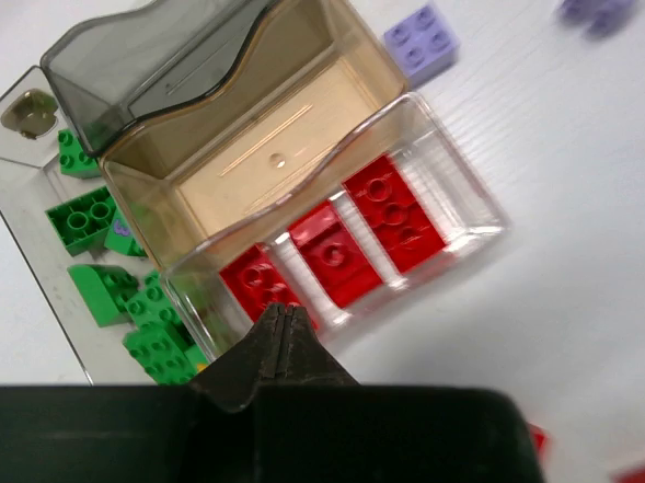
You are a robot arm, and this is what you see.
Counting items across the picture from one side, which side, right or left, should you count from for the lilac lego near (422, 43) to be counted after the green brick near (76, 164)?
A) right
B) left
B) left
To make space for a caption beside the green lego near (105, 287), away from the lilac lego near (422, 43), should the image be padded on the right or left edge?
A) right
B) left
B) left
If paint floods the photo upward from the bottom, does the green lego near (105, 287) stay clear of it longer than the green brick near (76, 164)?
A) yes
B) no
B) no
